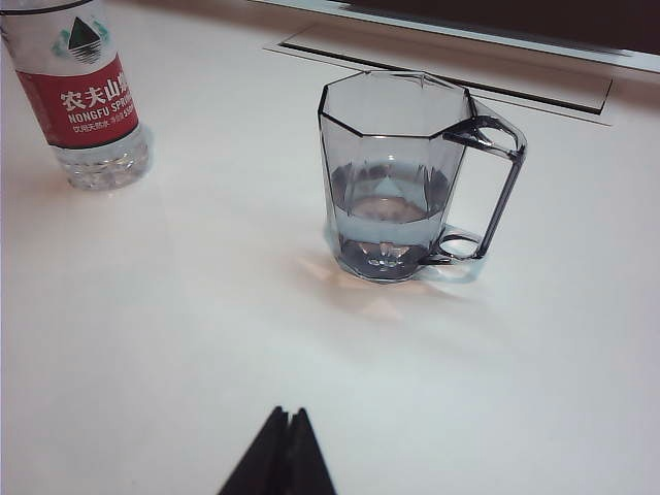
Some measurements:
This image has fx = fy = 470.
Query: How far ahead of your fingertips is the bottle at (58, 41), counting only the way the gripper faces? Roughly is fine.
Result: 24 centimetres
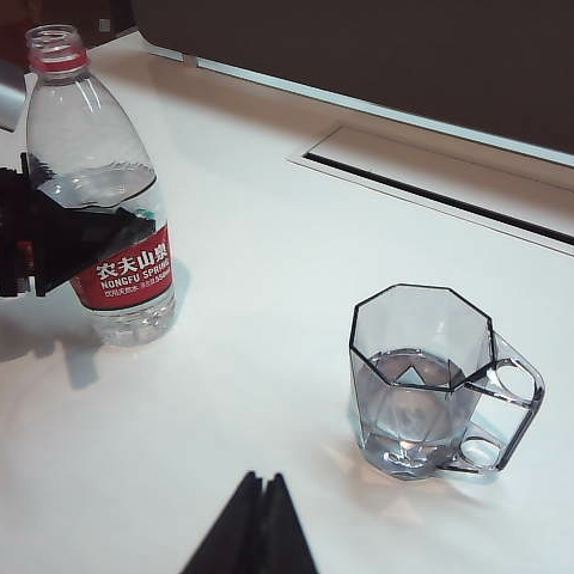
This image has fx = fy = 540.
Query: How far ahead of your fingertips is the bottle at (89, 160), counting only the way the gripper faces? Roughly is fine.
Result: 25 centimetres
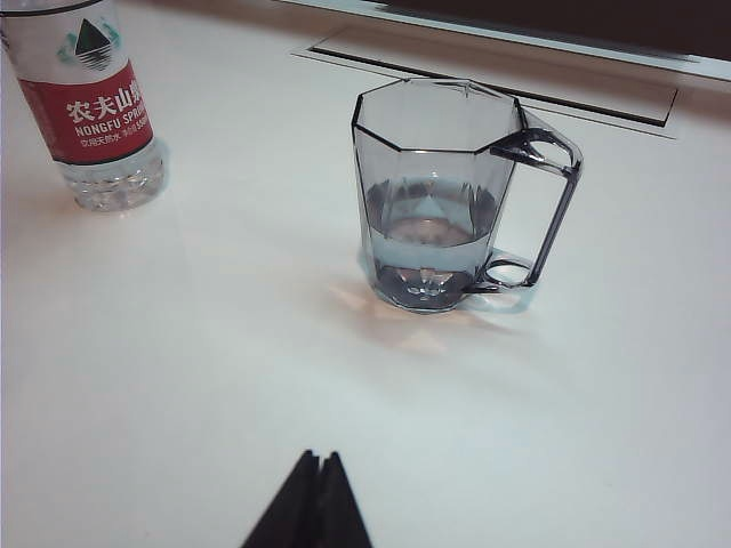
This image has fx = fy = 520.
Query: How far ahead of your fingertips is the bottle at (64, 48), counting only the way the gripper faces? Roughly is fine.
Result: 24 centimetres
